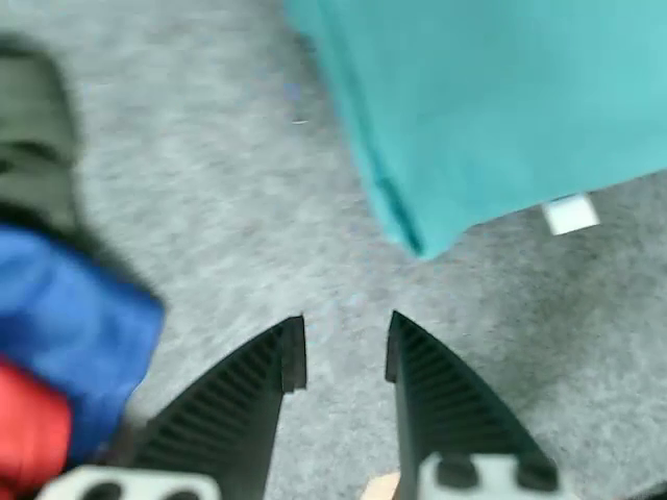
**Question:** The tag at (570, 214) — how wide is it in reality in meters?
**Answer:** about 0.020 m

